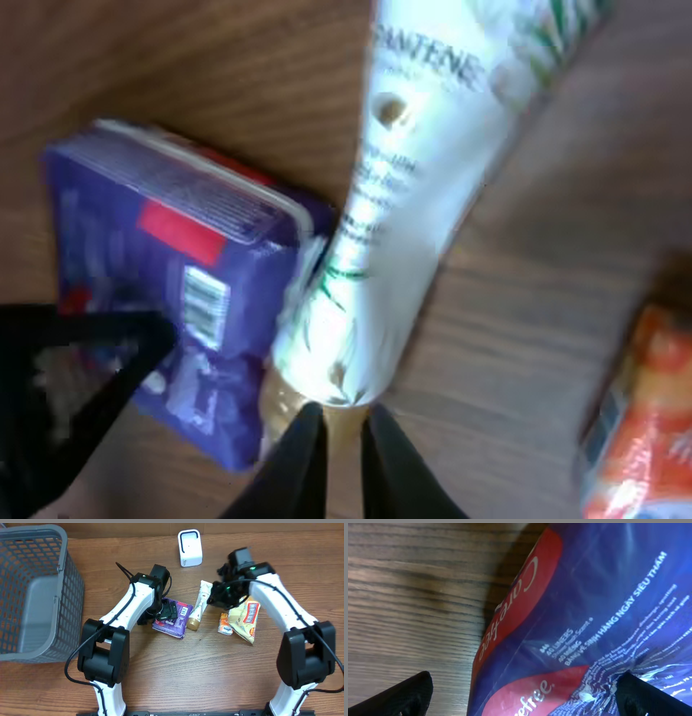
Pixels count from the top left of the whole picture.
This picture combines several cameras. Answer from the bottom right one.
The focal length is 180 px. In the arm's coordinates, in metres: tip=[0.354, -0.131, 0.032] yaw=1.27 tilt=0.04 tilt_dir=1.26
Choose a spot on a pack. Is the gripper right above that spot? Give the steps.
Pack: at (590, 630)
Spot straight below the gripper: (518, 681)
Offset right in the image ≈ 0.024 m
Offset up in the image ≈ 0.042 m
Image right, in the arm's axes = (cos(yaw), sin(yaw)) = (cos(1.27), sin(1.27)) = (0.296, 0.955)
Image up, in the arm's axes = (-sin(yaw), cos(yaw)) = (-0.955, 0.296)
Move = offset right × image right + offset up × image up = 0.024 × (0.296, 0.955) + 0.042 × (-0.955, 0.296) = (-0.033, 0.035) m
New position = tip + move = (0.354, -0.131) + (-0.033, 0.035) = (0.321, -0.096) m
Distance to move = √((-0.033)² + 0.035²) = 0.048 m
Lined up (within 0.02 m)? 0.048 ≥ 0.02, so no
